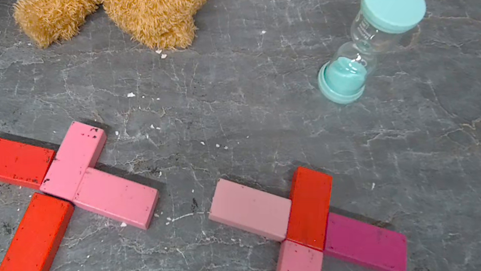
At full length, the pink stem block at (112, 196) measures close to six centimetres.
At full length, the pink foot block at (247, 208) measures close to six centimetres.
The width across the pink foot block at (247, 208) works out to three centimetres.
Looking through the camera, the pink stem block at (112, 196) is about twenty-seven centimetres away.
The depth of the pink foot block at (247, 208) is twenty-six centimetres.
